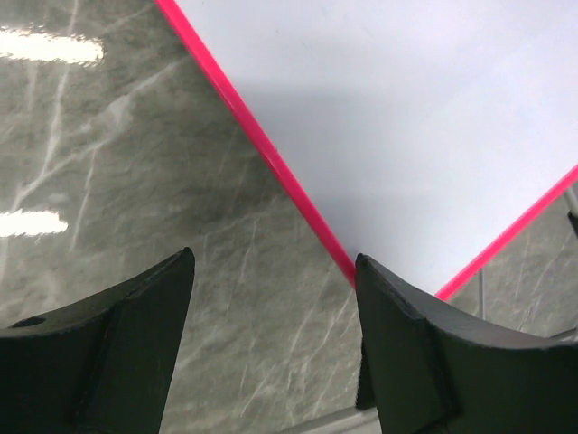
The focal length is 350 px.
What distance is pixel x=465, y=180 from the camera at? 16.1 centimeters
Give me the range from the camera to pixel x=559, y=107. 17.2 centimeters
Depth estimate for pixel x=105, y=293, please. 9.8 centimeters
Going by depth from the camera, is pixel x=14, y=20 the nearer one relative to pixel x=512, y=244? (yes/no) yes
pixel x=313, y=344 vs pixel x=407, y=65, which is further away pixel x=313, y=344
